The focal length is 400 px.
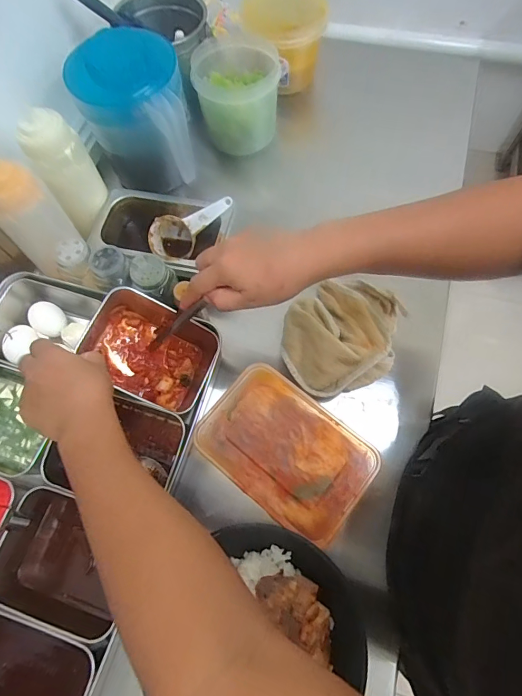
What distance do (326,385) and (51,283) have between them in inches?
13.86

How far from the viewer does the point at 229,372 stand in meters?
0.54

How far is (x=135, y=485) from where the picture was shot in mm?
273

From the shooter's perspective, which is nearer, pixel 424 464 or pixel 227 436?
pixel 424 464

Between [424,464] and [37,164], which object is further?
[37,164]

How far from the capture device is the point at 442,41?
1.23m

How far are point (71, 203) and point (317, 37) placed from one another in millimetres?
436

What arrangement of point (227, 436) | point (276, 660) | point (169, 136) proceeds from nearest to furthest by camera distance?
point (276, 660)
point (227, 436)
point (169, 136)

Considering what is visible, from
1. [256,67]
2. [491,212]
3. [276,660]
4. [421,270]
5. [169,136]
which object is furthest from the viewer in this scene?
[256,67]

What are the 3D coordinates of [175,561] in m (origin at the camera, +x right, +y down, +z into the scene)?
(-0.049, 0.122, 0.229)

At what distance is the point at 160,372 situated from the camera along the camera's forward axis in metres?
0.47

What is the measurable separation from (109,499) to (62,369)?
13.6 centimetres

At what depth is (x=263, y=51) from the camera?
577 millimetres

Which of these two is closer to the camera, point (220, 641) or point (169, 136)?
point (220, 641)

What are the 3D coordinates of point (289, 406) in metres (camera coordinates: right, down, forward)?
(0.031, 0.064, 0.433)

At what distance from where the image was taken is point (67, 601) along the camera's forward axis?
1.294 ft

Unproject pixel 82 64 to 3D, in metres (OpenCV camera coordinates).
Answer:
(-0.207, -0.329, 0.464)

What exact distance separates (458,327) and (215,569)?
1.538 feet

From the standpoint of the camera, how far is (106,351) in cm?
46.1

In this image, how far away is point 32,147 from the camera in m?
0.43

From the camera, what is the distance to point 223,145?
2.025 ft

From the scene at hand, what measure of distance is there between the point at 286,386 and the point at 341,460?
3.72 inches

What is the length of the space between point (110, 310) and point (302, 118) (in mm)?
506
